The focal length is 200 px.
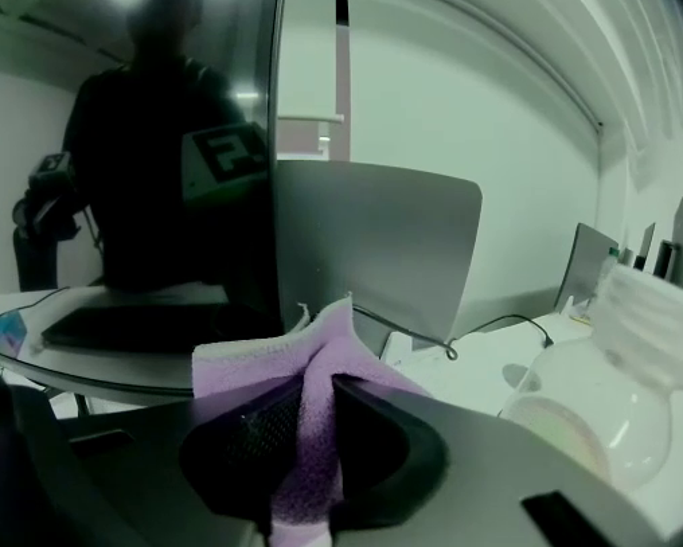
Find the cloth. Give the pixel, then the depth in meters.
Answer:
(319, 387), 0.096 meters

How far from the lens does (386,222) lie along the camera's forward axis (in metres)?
0.198

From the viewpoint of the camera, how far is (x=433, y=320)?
273 millimetres

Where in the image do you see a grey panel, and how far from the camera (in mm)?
(382, 246), 207 mm

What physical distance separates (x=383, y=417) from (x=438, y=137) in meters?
0.642

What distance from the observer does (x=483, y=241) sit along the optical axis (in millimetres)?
607

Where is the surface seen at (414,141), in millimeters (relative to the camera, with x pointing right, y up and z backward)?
(196, 340, -468)

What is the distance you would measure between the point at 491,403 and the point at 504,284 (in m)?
0.642

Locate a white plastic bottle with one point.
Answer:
(624, 359)

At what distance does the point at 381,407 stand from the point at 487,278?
0.772 meters

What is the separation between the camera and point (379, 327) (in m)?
0.251

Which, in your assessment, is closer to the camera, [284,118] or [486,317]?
[284,118]

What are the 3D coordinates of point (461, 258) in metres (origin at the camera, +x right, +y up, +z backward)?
(0.155, 0.019, -0.246)

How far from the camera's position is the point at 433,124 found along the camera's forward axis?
463mm

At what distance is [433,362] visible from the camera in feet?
1.036

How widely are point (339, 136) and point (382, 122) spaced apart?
11.7 centimetres

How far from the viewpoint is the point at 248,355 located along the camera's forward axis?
0.307 ft

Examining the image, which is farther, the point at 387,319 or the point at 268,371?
the point at 387,319

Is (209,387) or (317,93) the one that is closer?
(209,387)

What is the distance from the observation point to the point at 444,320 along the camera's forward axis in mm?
281
